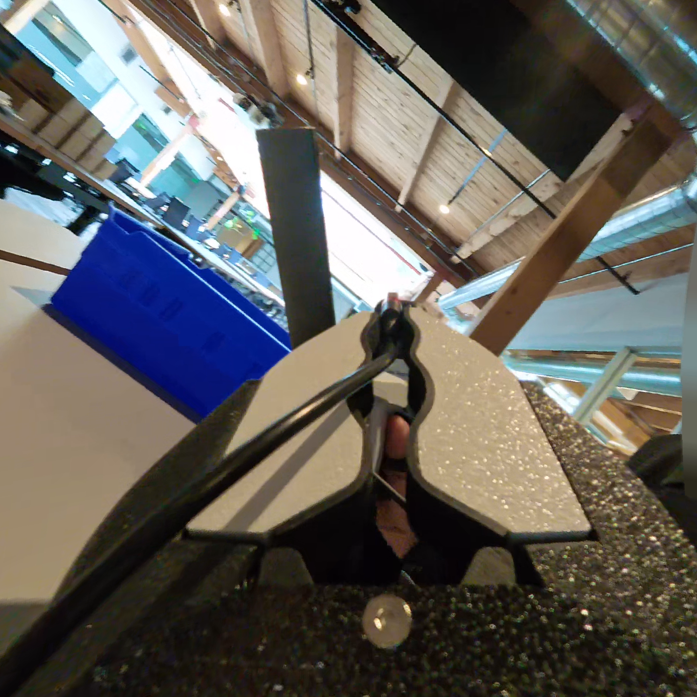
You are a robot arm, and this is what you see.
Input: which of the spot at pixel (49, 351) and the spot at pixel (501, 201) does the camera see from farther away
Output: The spot at pixel (501, 201)
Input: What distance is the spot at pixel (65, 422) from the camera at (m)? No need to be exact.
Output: 0.26 metres
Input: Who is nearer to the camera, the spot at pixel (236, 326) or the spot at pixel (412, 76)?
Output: The spot at pixel (236, 326)
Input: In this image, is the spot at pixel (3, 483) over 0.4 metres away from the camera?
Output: Nope
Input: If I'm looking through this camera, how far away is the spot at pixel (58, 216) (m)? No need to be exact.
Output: 4.39 metres
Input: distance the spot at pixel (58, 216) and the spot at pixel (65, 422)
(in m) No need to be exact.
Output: 5.12 metres
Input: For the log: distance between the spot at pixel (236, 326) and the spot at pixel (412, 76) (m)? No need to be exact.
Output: 4.49 metres
